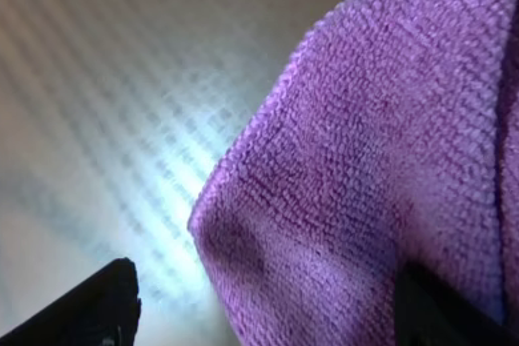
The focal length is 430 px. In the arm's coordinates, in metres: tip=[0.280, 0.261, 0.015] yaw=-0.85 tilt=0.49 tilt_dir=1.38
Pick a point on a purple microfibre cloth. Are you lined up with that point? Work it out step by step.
Purple microfibre cloth: pixel (463, 143)
Going straight down, the gripper lands at: (287, 264)
Gap right in the image ≈ 0.041 m
Gap up in the image ≈ 0.033 m
Image right, in the arm's axes = (cos(yaw), sin(yaw)) = (cos(-0.85), sin(-0.85)) = (0.660, -0.751)
Image up, in the arm's axes = (-sin(yaw), cos(yaw)) = (0.751, 0.660)
Move = gap right × image right + gap up × image up = 0.041 × (0.660, -0.751) + 0.033 × (0.751, 0.660) = (0.052, -0.009) m
Goal = tip + move = (0.280, 0.261) + (0.052, -0.009) = (0.332, 0.252) m
Length of the move = √(0.052² + (-0.009)²) = 0.053 m
Lined up (within 0.02 m)? 0.053 ≥ 0.02, so no
